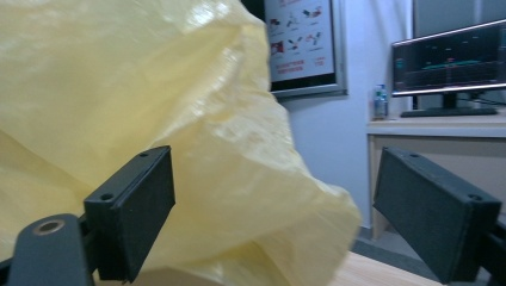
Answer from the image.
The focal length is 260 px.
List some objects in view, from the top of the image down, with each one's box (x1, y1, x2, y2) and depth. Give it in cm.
1. framed wall poster: [263, 0, 346, 98], 160.6 cm
2. black computer monitor: [393, 19, 506, 110], 141.3 cm
3. plastic water bottle: [374, 85, 388, 119], 146.3 cm
4. black keyboard: [401, 108, 498, 118], 150.3 cm
5. white desk: [366, 108, 506, 237], 117.1 cm

